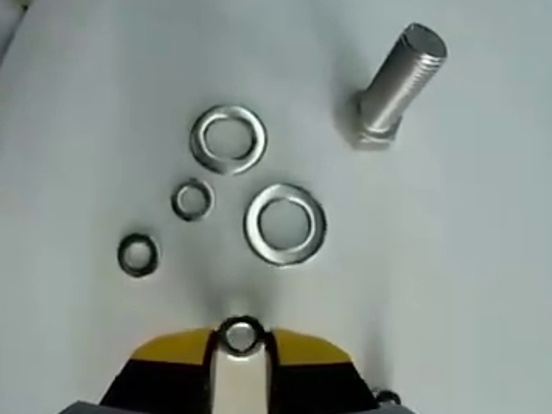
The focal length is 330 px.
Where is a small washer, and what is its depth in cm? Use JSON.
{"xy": [226, 165], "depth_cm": 14.8}
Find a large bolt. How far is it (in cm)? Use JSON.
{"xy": [417, 56], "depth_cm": 9.6}
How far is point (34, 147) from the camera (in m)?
0.153
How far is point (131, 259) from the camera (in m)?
0.136
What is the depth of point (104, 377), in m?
0.118
